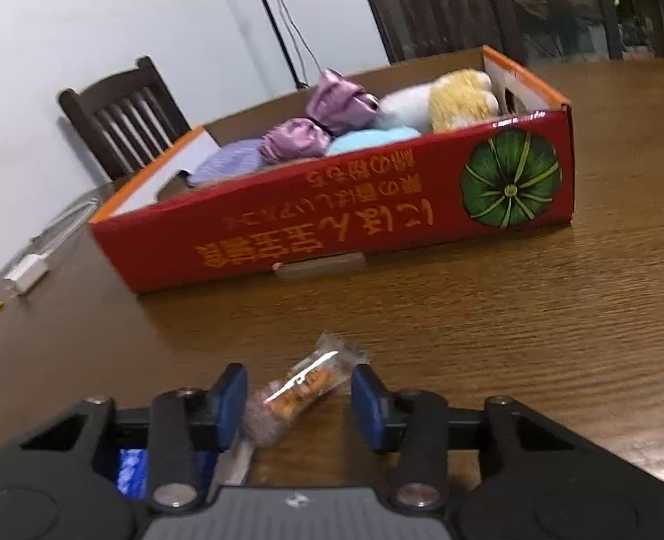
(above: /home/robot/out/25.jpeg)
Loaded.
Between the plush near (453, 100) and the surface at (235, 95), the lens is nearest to the plush near (453, 100).
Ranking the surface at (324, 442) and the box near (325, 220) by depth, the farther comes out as the box near (325, 220).
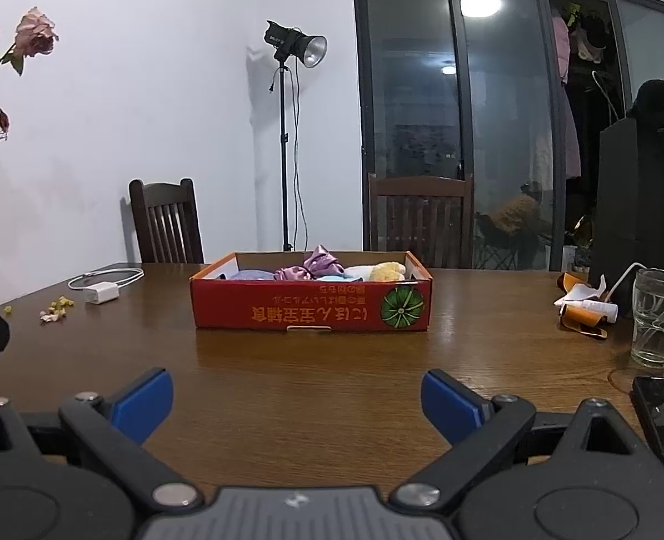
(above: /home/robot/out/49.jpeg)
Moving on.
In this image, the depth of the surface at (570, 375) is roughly 39 cm.
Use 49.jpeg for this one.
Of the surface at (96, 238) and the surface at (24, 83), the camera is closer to the surface at (24, 83).
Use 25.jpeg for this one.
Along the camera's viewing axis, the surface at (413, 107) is 33 cm out.
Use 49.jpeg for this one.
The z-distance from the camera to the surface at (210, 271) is 59 cm.
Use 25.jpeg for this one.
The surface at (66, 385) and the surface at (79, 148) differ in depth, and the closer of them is the surface at (66, 385).
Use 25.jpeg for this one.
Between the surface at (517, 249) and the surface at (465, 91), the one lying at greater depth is the surface at (465, 91).
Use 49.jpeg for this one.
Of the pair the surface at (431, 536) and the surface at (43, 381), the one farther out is the surface at (43, 381).
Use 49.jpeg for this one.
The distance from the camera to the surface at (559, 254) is 216 cm.
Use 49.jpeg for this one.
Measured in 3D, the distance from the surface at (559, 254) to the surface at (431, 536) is 250 cm.
